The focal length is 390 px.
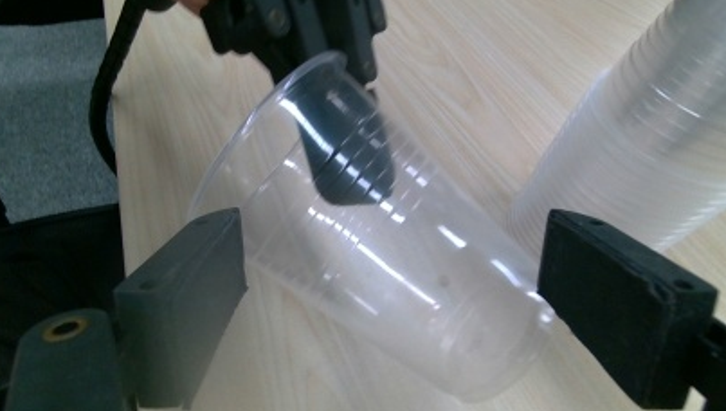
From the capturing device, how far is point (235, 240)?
9.0 cm

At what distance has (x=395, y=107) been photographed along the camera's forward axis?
11.50 inches

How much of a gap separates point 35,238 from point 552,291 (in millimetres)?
408

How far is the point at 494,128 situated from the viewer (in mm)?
287

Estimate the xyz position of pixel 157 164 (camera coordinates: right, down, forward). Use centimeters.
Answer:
(-12.9, -2.5, 24.3)

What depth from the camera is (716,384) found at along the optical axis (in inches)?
2.44

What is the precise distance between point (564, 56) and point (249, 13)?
0.334m

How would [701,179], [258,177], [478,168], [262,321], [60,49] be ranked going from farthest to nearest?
1. [60,49]
2. [478,168]
3. [262,321]
4. [701,179]
5. [258,177]

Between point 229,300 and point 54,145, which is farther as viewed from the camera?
point 54,145

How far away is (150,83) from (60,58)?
4.272 feet

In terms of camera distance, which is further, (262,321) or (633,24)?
(633,24)

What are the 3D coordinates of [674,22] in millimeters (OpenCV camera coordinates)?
(105, -62, 132)

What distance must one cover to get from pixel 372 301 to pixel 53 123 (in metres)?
1.294

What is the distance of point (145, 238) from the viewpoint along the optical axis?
21.2cm

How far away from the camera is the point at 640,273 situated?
71 millimetres

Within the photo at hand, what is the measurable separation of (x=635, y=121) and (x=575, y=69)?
0.236 meters

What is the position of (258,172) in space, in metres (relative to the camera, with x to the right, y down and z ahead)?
(-0.029, -0.009, 0.110)

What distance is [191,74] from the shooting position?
11.68 inches

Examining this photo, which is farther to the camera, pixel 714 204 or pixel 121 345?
pixel 714 204

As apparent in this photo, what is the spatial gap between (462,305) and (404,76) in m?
0.229

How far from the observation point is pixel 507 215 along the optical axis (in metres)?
0.238

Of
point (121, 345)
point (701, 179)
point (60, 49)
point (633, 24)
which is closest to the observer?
point (121, 345)

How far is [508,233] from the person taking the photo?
9.00 inches
